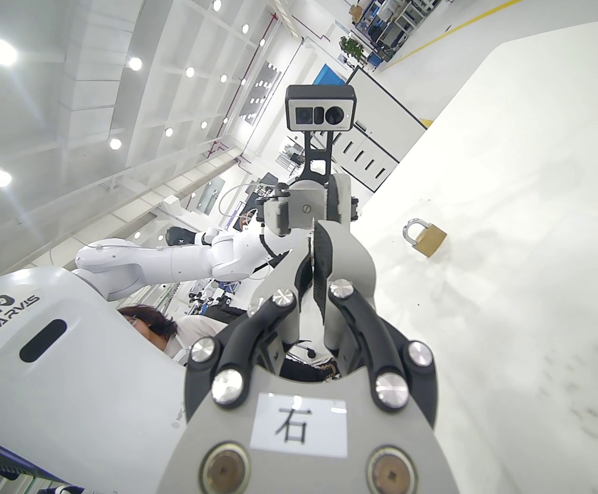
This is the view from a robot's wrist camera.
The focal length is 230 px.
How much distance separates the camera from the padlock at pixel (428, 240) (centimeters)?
32.1

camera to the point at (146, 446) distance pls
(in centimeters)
29.3

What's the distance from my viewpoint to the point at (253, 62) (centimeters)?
551.4

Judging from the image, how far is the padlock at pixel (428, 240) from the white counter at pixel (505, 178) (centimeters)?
12.0

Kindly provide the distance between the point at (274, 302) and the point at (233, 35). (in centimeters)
622.2

